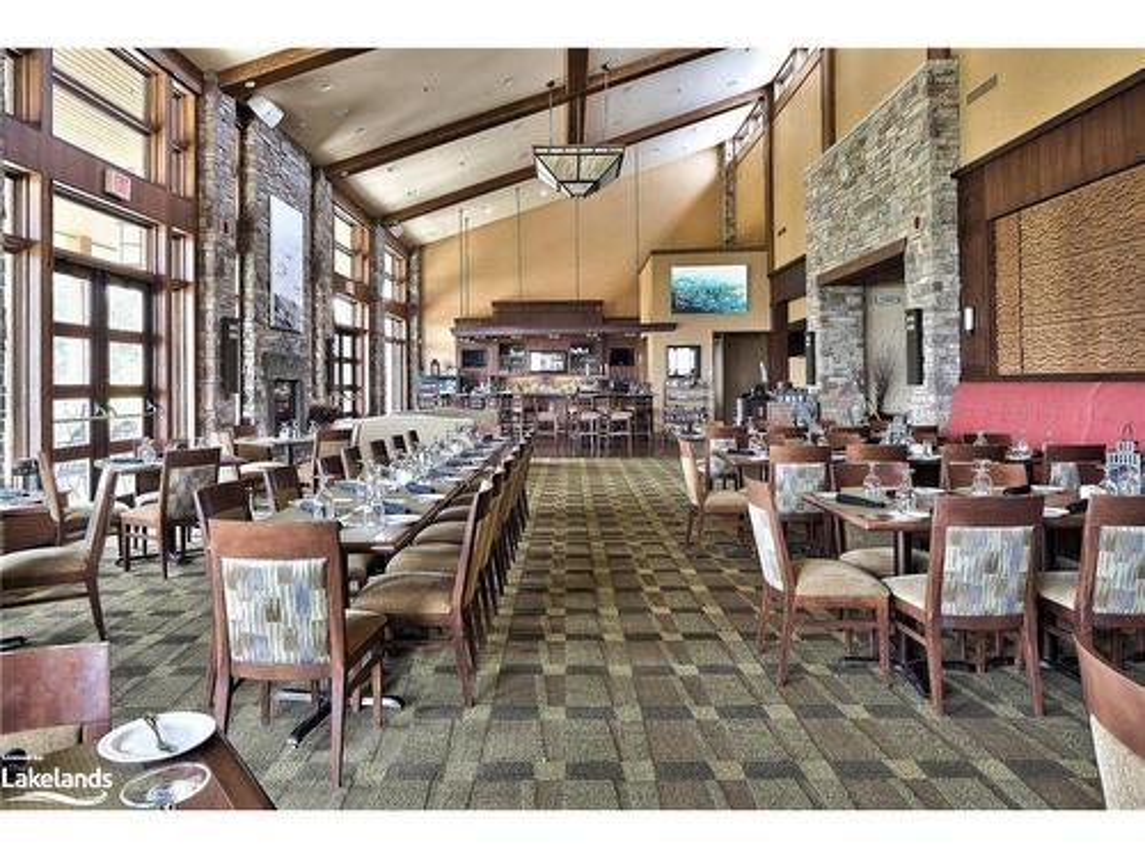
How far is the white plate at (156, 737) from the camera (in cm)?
127.3
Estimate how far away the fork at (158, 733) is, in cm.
126.3
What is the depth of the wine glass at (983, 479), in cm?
402.3
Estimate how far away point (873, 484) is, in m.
4.406
